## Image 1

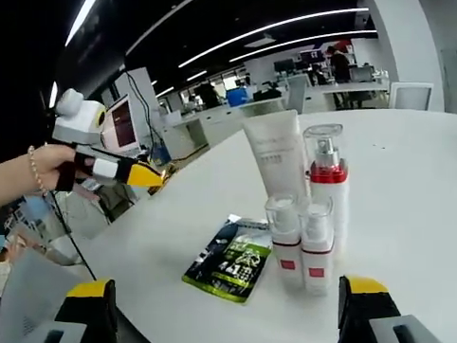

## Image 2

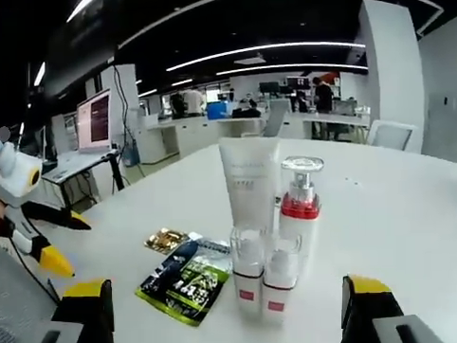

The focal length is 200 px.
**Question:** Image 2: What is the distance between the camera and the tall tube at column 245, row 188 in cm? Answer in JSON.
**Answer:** {"estimate_cm": 20.2}

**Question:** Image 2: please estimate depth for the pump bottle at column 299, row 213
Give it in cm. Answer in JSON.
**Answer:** {"estimate_cm": 17.3}

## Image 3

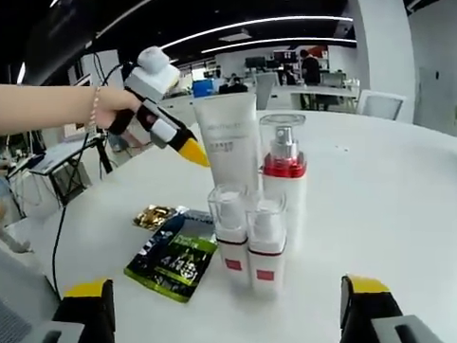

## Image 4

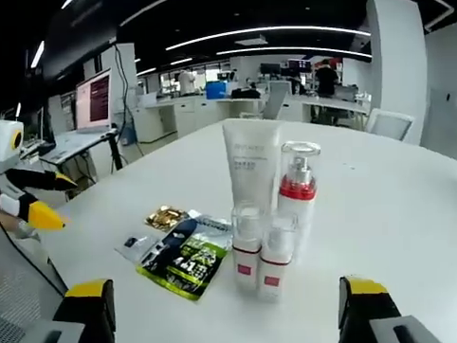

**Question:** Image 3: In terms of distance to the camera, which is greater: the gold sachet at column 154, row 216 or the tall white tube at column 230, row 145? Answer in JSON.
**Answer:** {"estimate": "gold sachet"}

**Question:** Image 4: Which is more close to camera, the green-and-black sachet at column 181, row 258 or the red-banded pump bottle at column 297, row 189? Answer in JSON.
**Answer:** {"estimate": "red-banded pump bottle"}

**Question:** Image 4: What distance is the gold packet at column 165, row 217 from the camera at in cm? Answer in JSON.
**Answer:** {"estimate_cm": 37.3}

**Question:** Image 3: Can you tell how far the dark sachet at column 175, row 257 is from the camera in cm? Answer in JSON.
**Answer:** {"estimate_cm": 24.7}

